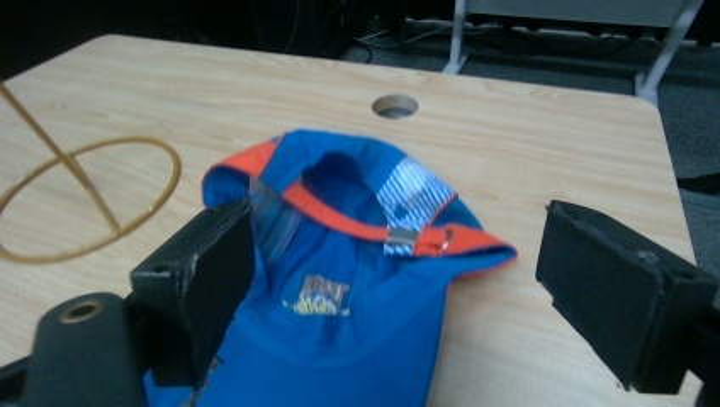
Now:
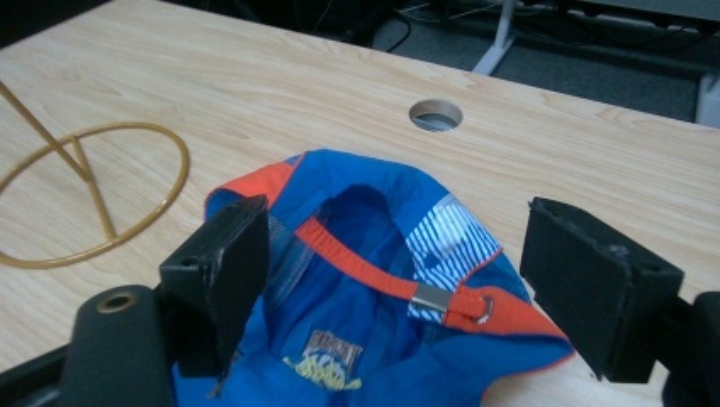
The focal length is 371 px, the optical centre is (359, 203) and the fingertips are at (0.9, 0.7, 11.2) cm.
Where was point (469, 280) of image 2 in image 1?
[433, 223]
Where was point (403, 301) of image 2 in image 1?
[379, 242]
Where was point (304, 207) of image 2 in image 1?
[289, 174]
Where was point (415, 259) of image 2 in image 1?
[386, 210]
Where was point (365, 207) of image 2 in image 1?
[340, 172]
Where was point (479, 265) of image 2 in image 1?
[439, 209]
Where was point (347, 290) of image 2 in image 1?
[332, 241]
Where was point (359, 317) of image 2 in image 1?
[343, 260]
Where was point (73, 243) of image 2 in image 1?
[81, 238]
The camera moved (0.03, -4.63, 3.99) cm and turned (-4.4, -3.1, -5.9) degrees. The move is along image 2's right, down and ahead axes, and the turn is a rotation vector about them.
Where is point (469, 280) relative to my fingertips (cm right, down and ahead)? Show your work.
Same point in image 1: (433, 223)
Lens distortion: small
With the camera's turn undone = (433, 223) rotated by (4.4, 3.1, 5.9) degrees = (453, 203)
Shift in y = 203 - 280 = -77 px
Pixels from centre = 203 - 203 = 0 px
Depth = (focal length * move down - pixels from centre * move ahead) / shift = (371 * (-4.63) - 0 * 3.99) / (-77) = (-1717.73 - 0) / (-77) = -1717.73 / (-77) = 22.3 cm
Right of the camera = (x - centre x) * depth / focal length = (469 - 359) * 22.3 / 371 = 6.6 cm
Down from the camera = (y - centre y) * depth / focal length = (280 - 203) * 22.3 / 371 = 4.6 cm
From the fingertips = (right, down, depth) - fingertips = (6.6, 4.6, 22.3) - (0.9, 0.7, 11.2) = (5.7, 3.9, 11.1) cm
Between the fingers? no
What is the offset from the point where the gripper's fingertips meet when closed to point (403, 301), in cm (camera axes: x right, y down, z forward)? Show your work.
Same point in image 1: (379, 242)
Lens distortion: small
With the camera's turn undone = (379, 242) rotated by (4.4, 3.1, 5.9) degrees = (396, 216)
Shift in y = 216 - 301 = -85 px
Pixels from centre = 216 - 203 = 13 px
Depth = (focal length * move down - pixels from centre * move ahead) / shift = (371 * (-4.63) - 13 * 3.99) / (-85) = (-1717.73 - 51.87) / (-85) = -1769.6 / (-85) = 20.8 cm
Right of the camera = (x - centre x) * depth / focal length = (403 - 359) * 20.8 / 371 = 2.5 cm
Down from the camera = (y - centre y) * depth / focal length = (301 - 203) * 20.8 / 371 = 5.5 cm
From the fingertips = (right, down, depth) - fingertips = (2.5, 5.5, 20.8) - (0.9, 0.7, 11.2) = (1.6, 4.8, 9.6) cm
Between the fingers? no
